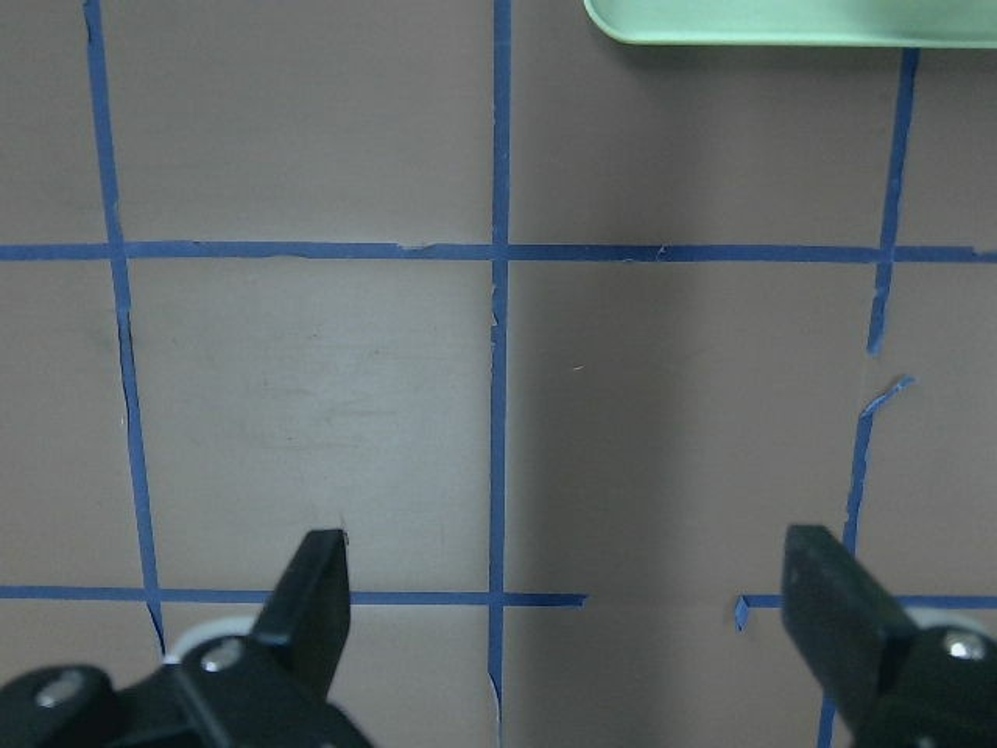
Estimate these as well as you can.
How far does the hand have to reach forward to get level with the mint-green rectangular tray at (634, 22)? Roughly is fine.
300 mm
how far up or down should you move the gripper, in its own frame, to line up on the mint-green rectangular tray? Roughly is fine.
up: 180 mm
Find the left/right offset of the mint-green rectangular tray relative to the tips of the gripper. Roughly is fine.
right: 52 mm
